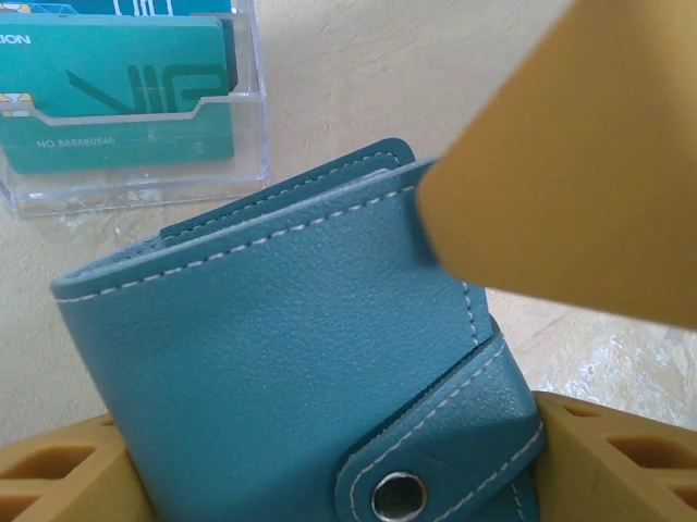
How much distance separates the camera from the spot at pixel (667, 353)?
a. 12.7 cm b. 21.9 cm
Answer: b.
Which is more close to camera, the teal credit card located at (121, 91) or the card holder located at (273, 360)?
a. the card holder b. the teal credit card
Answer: a.
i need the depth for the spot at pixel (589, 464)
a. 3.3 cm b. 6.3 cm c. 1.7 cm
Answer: b.
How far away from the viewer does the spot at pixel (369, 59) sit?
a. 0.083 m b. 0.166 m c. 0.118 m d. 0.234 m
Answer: d.
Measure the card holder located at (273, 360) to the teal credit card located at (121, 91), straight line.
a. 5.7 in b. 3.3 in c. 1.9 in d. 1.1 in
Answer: a.
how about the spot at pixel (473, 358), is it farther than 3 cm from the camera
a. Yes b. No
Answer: a.
